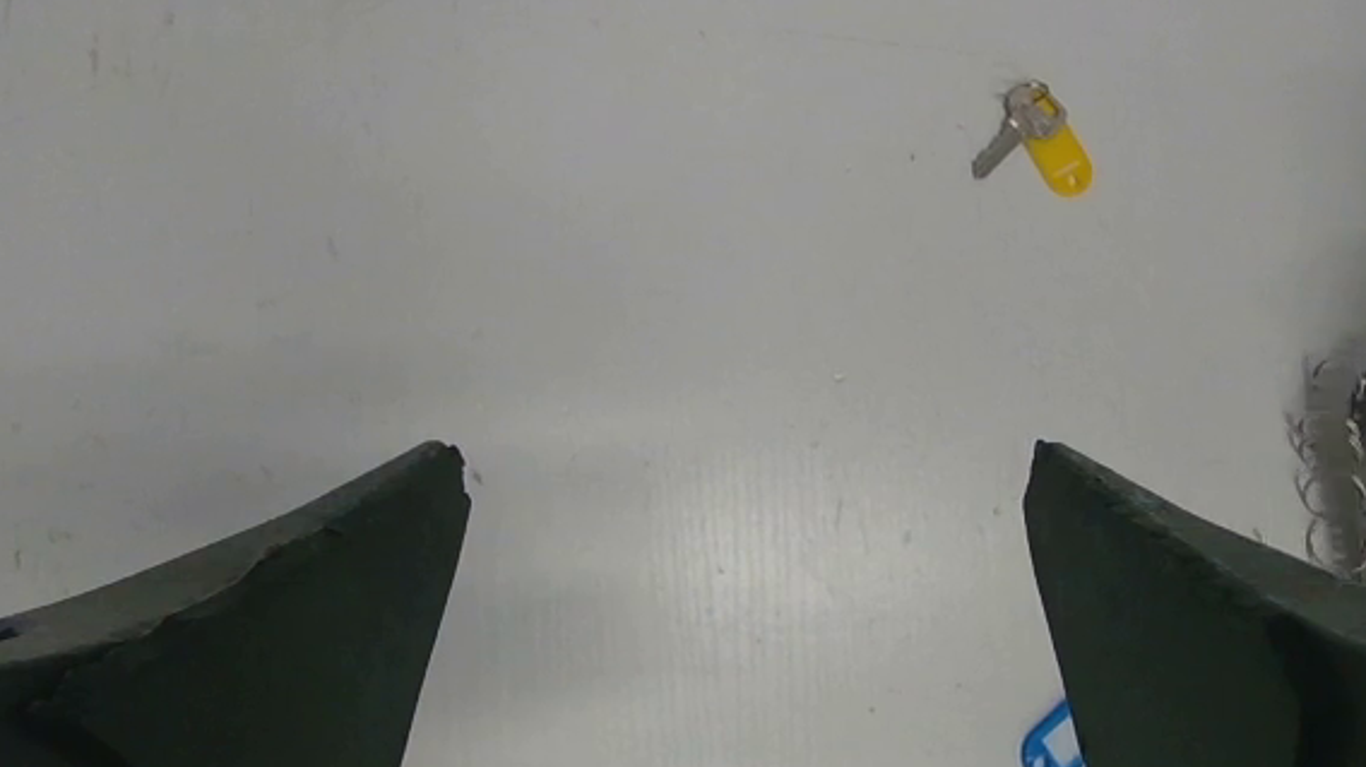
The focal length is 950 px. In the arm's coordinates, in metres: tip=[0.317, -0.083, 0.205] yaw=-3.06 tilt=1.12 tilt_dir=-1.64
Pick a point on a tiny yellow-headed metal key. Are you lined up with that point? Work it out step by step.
Tiny yellow-headed metal key: pixel (1037, 126)
Spot straight below the gripper: (592, 513)
Error right in the picture ≈ 0.179 m
Error up in the picture ≈ 0.165 m
Picture right, in the arm's axes = (cos(yaw), sin(yaw)) = (cos(-3.06), sin(-3.06)) = (-0.997, -0.082)
Picture up, in the arm's axes = (-sin(yaw), cos(yaw)) = (0.082, -0.997)
Move = error right × picture right + error up × picture up = 0.179 × (-0.997, -0.082) + 0.165 × (0.082, -0.997) = (-0.165, -0.179) m
Goal = tip + move = (0.317, -0.083) + (-0.165, -0.179) = (0.152, -0.262) m
Distance to move = √((-0.165)² + (-0.179)²) = 0.243 m
Lined up (within 0.02 m)? 0.243 ≥ 0.02, so no
